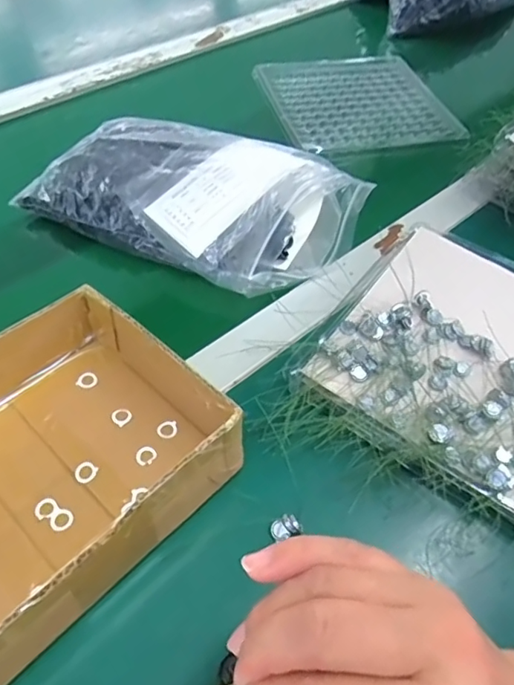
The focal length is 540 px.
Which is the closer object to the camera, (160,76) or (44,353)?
(44,353)

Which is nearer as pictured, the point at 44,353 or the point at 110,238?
the point at 44,353

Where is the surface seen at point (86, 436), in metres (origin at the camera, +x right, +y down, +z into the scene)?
(-0.113, 0.062, 0.359)

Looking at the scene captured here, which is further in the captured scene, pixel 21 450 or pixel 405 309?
pixel 405 309

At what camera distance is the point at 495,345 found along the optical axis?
390mm

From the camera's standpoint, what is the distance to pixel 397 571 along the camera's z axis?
0.189 meters

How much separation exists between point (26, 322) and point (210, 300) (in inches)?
7.32

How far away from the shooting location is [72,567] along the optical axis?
0.257 meters

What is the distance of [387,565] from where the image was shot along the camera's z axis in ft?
0.628

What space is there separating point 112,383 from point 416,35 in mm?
762

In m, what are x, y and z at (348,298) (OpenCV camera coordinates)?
(0.071, -0.034, 0.420)

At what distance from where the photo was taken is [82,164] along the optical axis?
0.494 m

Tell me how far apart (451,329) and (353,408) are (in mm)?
106

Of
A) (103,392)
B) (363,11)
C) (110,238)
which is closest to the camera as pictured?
(103,392)

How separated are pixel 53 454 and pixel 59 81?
524 mm

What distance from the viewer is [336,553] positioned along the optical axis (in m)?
0.192

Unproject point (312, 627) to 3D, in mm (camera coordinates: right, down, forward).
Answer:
(17, 86, 163)

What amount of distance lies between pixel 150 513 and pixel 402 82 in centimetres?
67.8

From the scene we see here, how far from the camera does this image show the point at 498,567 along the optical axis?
0.325m

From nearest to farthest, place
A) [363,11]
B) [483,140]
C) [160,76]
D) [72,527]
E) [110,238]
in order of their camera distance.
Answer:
1. [72,527]
2. [110,238]
3. [483,140]
4. [160,76]
5. [363,11]

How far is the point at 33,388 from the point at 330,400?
0.672 ft

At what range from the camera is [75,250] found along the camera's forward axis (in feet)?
1.707

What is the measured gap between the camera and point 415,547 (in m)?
0.330
